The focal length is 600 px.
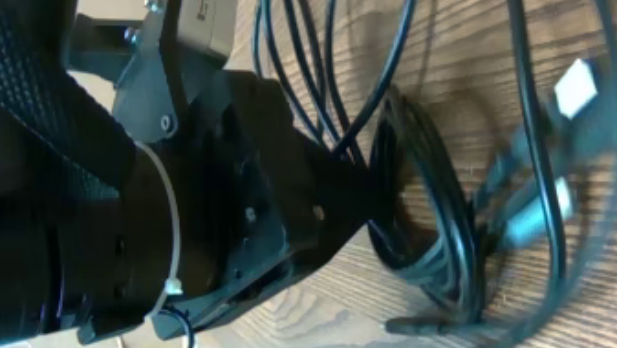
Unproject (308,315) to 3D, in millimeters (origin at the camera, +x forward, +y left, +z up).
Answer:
(412, 0, -99)

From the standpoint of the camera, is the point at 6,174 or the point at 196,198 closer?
the point at 6,174

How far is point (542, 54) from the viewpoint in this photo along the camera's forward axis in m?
0.183

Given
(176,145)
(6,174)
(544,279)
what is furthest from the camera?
(176,145)

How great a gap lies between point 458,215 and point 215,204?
8.8 cm

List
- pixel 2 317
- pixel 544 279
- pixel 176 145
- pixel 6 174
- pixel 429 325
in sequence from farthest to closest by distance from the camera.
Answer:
pixel 429 325
pixel 176 145
pixel 544 279
pixel 2 317
pixel 6 174

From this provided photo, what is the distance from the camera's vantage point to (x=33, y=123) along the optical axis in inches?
5.06

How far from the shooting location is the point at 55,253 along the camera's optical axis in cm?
16.3

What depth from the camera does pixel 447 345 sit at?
243 millimetres

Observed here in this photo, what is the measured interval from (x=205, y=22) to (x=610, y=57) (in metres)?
0.148

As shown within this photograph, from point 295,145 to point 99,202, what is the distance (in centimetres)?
6.3

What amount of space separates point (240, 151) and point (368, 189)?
0.302 feet

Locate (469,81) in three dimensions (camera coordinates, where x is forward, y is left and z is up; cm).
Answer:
(22.1, -6.1, 3.5)

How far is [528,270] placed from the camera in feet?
0.635

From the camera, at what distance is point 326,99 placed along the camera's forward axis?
0.352 m

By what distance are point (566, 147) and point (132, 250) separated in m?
0.133

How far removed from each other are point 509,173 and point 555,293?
0.144 ft

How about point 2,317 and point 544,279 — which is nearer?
point 2,317

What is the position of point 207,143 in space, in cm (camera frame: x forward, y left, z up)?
(20.7, 3.4, 1.0)

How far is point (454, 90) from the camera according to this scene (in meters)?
0.231

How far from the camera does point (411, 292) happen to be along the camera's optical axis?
0.271 m

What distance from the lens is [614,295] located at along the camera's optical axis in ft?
0.526

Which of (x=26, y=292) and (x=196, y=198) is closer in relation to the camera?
(x=26, y=292)
